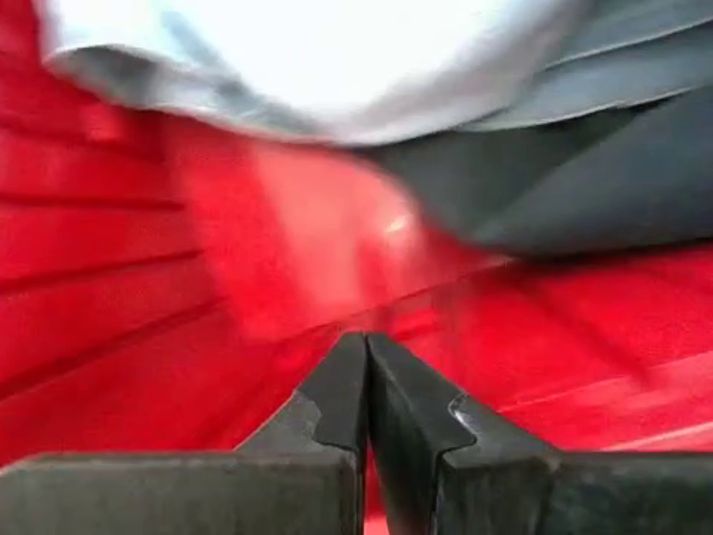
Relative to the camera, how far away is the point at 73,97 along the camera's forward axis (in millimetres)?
183

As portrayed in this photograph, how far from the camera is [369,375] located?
0.284ft

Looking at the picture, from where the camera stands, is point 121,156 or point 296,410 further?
point 121,156

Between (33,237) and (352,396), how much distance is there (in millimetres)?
127

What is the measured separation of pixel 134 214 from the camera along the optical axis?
0.631 feet

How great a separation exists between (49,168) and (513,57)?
16.5 cm

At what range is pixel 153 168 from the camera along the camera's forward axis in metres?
0.214

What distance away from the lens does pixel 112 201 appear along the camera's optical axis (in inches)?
7.24

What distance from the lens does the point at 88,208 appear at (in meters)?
0.171

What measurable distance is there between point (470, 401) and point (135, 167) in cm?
18.5

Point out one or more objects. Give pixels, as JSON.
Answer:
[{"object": "light blue garment", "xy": [315, 60]}]

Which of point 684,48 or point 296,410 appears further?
point 684,48

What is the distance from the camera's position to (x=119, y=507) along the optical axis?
3.4 centimetres

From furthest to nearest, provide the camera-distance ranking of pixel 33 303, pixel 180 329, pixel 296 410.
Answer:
pixel 180 329
pixel 33 303
pixel 296 410

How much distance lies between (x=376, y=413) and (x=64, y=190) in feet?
0.466

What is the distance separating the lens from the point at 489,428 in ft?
0.212

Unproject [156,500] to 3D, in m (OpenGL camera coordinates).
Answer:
(-0.015, -0.017, -0.034)

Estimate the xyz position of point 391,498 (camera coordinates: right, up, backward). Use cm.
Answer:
(0.6, -4.0, -8.2)
